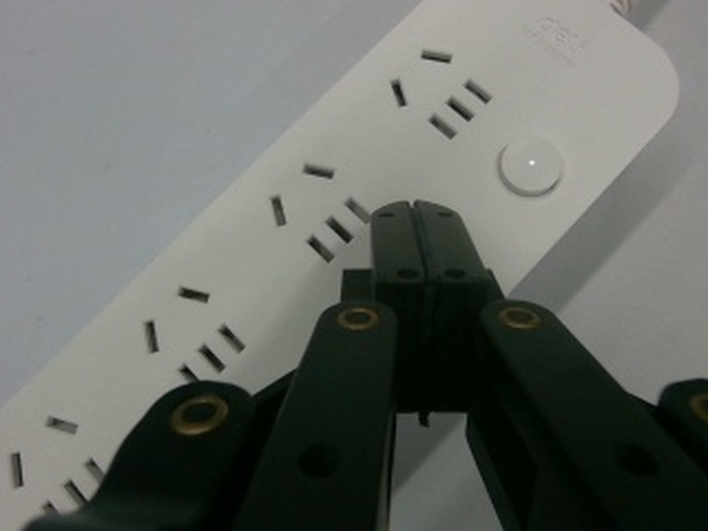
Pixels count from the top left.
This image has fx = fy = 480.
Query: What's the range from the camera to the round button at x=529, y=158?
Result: 11.3 centimeters
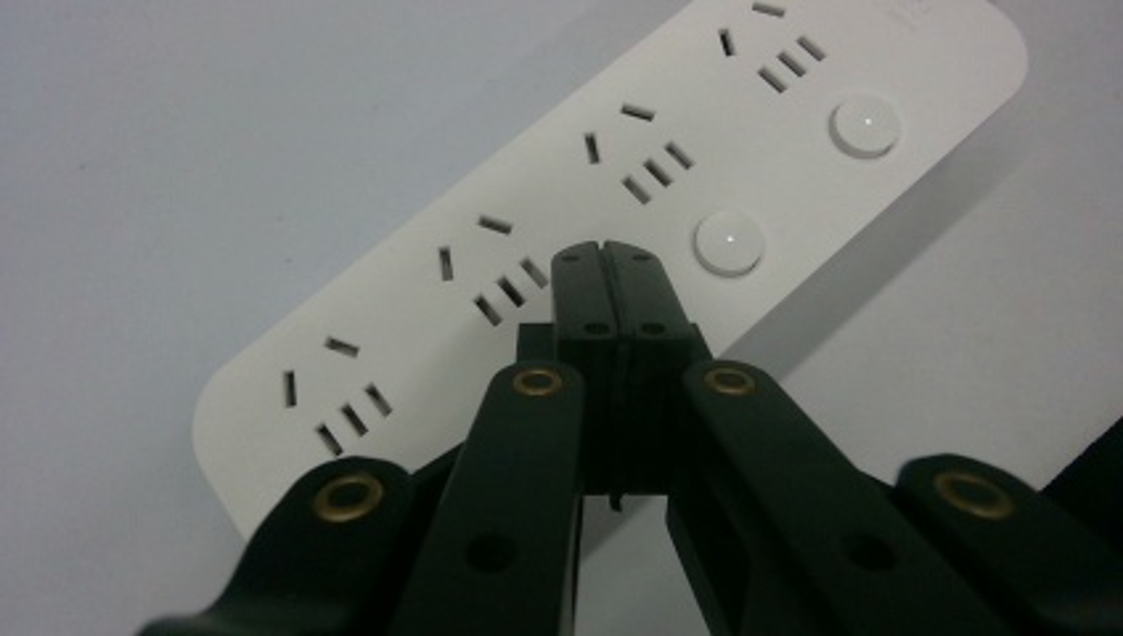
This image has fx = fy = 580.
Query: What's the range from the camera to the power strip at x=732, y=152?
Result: 12.8 centimeters
